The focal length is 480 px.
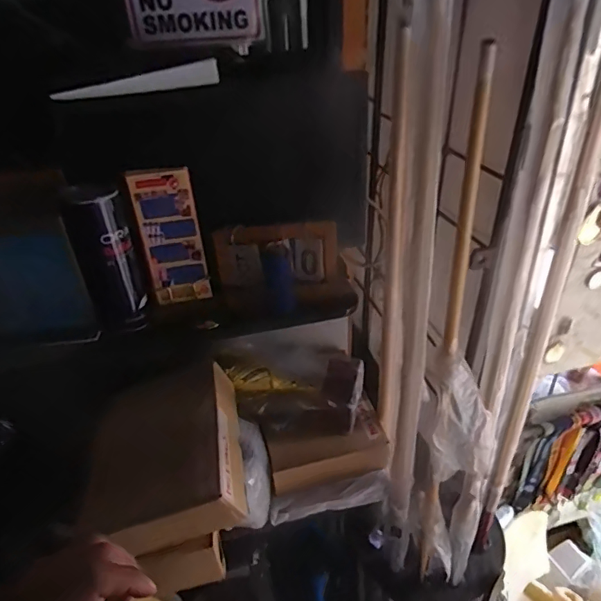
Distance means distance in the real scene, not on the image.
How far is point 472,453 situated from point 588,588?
2.862ft

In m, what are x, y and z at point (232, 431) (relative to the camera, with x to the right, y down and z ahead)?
(-0.101, 0.198, 0.699)

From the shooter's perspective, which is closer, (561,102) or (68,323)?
(561,102)

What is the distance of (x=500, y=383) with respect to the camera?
61.4 centimetres

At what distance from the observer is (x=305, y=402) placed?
817mm

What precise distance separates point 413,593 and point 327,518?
0.41m

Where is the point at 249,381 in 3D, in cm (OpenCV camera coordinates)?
(-8.7, 14.5, 81.9)

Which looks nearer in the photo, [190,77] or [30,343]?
[190,77]

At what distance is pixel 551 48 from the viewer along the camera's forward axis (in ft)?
1.44

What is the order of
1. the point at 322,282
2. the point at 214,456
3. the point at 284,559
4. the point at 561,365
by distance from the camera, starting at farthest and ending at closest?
the point at 284,559
the point at 561,365
the point at 322,282
the point at 214,456

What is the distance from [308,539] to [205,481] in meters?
0.79

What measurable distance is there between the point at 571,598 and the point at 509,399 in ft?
2.51

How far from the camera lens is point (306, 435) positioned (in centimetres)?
80.4

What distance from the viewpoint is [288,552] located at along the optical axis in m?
1.23

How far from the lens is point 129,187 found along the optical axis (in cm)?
70.2

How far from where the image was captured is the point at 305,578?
1.22 m

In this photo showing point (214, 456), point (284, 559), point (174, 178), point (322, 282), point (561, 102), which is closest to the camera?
point (561, 102)

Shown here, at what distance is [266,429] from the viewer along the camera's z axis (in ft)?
2.65

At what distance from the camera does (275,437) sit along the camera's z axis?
0.80 m

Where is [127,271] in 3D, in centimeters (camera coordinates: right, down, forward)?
(-25.0, -3.5, 71.9)

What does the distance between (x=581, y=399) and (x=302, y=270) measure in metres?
0.75

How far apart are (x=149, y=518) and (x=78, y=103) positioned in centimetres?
52.5

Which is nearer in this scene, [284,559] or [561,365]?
[561,365]
